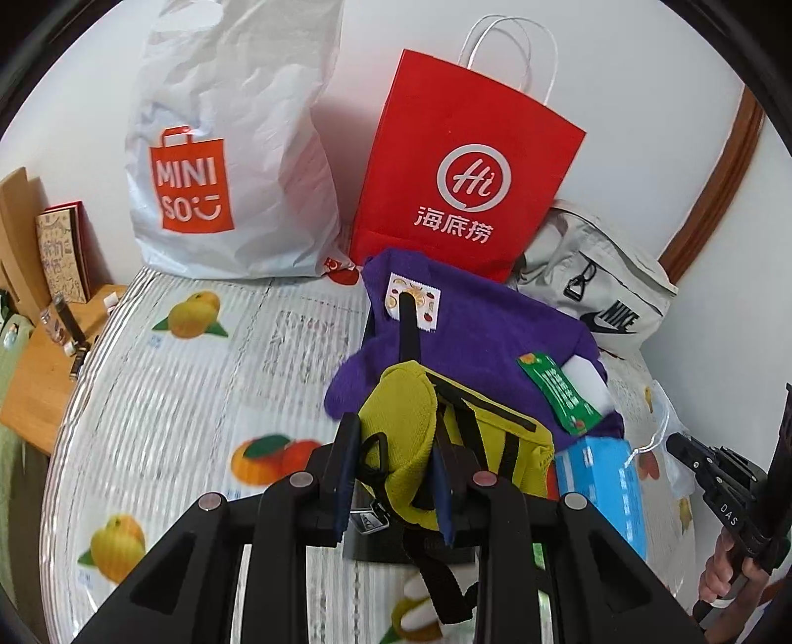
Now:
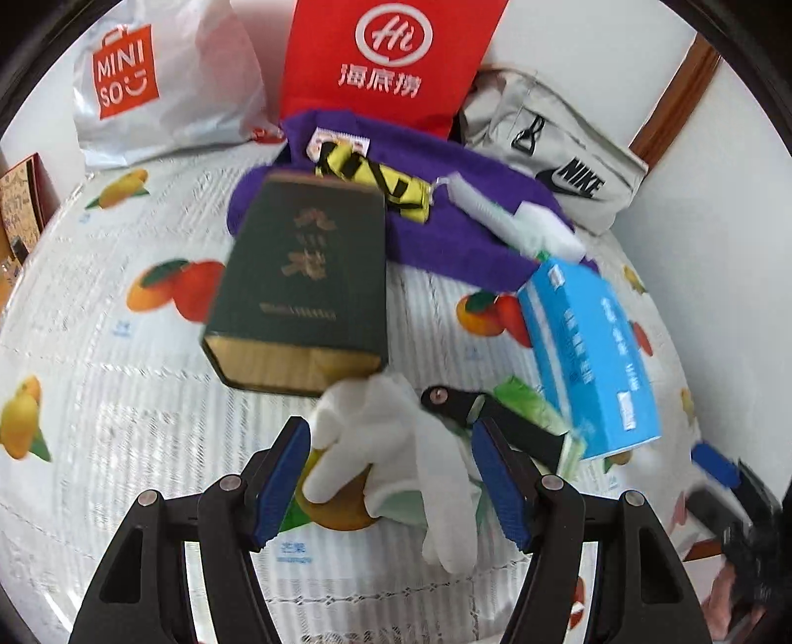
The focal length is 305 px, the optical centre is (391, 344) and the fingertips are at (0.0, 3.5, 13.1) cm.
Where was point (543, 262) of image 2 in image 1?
[579, 439]
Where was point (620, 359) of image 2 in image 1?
[623, 518]
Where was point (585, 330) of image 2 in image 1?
[601, 502]
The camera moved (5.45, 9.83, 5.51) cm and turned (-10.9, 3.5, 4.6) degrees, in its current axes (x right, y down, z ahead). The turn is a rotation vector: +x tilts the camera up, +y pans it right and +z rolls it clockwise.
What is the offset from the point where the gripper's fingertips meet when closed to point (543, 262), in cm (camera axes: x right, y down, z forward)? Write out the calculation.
Same point in image 1: (579, 439)
Lens distortion: too large to triangulate
Depth by eye: about 21.9 cm
Right of the camera: about 12.4 cm
Down from the camera: about -6.6 cm
Offset = (right, down, depth) - fingertips = (12.4, -6.6, 21.9) - (0.0, 3.5, 13.1) = (12.4, -10.1, 8.8) cm
Is that point where the fingertips would close? no
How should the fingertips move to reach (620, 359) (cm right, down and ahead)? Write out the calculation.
Same point in image 1: (623, 518)
Lens distortion: too large to triangulate
Depth by eye: about 17.3 cm
Right of the camera: about 16.5 cm
Down from the camera: about 1.1 cm
Offset = (right, down, depth) - fingertips = (16.5, 1.1, 17.3) - (0.0, 3.5, 13.1) = (16.5, -2.4, 4.2) cm
Is that point where the fingertips would close? no
